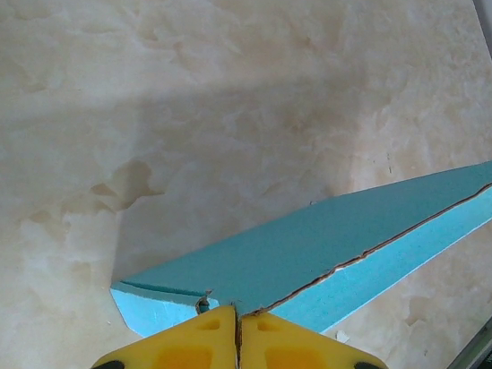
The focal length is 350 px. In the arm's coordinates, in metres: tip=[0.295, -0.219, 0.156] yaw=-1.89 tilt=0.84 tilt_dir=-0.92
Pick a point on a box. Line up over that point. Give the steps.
Box: at (315, 248)
Going straight down, the gripper lands at: (161, 307)
Offset right in the image ≈ 0.055 m
Offset up in the image ≈ 0.024 m
Image right, in the arm's axes = (cos(yaw), sin(yaw)) = (cos(-1.89), sin(-1.89)) = (-0.314, -0.949)
Image up, in the arm's axes = (-sin(yaw), cos(yaw)) = (0.949, -0.314)
Move = offset right · image right + offset up · image up = 0.055 · (-0.314, -0.949) + 0.024 · (0.949, -0.314) = (0.006, -0.060) m
New position = tip + move = (0.295, -0.219) + (0.006, -0.060) = (0.301, -0.279) m
Distance to move = √(0.006² + (-0.060)²) = 0.060 m
Lined up before moving (within 0.02 m)? 0.060 ≥ 0.02, so no
